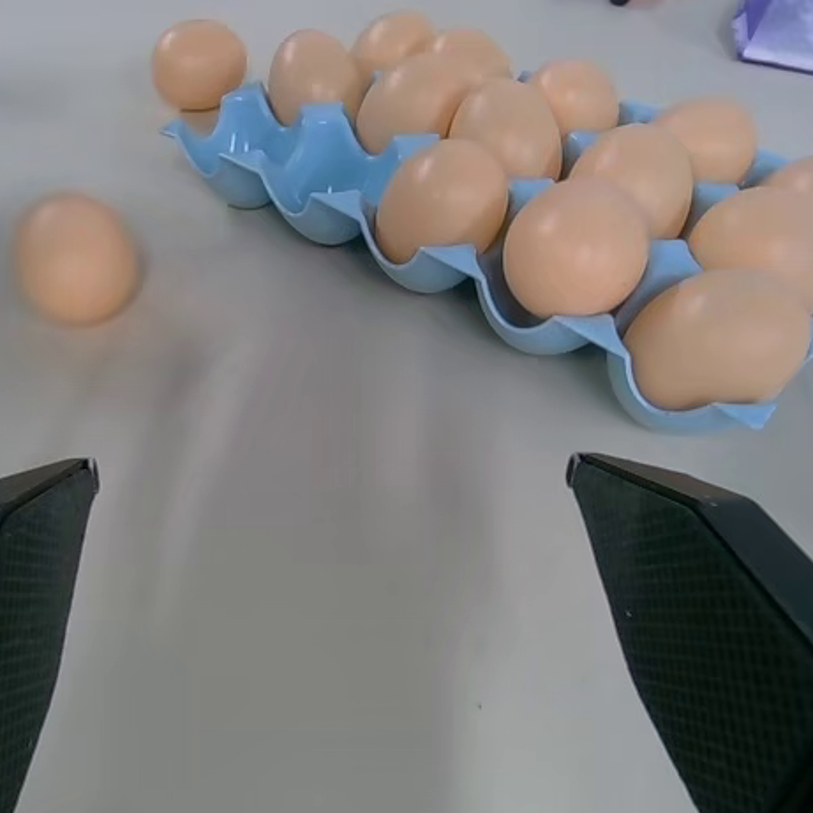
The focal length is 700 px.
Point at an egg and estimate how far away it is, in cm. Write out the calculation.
Position in the image: (722, 335)
Endpoints: (711, 270), (724, 400)
Span in the image = sqrt((724 - 711)^2 + (400 - 270)^2) = 131 px
Actual span ≈ 3.9 cm
Depth = focal length * actual span / span in the image = 700 * 3.9 / 131 = 20.8 cm
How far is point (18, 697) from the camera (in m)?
0.073
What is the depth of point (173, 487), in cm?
20.4
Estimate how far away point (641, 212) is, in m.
0.233
